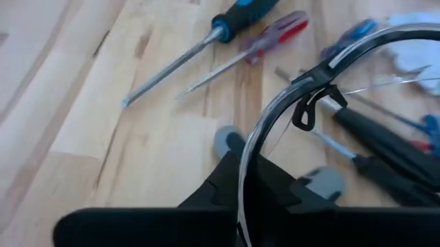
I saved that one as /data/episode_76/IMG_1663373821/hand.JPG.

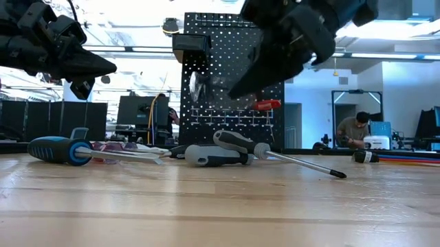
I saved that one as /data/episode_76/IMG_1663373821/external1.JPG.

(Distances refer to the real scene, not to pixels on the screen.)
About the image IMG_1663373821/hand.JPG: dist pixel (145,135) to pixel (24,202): 9.8 cm
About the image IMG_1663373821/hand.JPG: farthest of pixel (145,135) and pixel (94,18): pixel (94,18)
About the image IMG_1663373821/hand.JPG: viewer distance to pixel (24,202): 16.3 cm
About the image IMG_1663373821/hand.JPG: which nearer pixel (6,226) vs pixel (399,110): pixel (6,226)
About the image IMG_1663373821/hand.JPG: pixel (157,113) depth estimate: 21.1 cm
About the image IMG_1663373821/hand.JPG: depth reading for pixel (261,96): 24.0 cm
